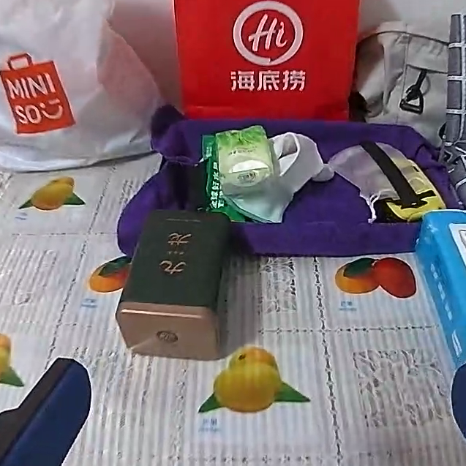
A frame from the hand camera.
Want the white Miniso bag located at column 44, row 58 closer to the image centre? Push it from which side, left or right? Left
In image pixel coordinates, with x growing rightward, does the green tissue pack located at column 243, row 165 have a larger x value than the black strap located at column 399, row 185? No
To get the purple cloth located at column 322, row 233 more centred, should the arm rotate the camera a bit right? Yes
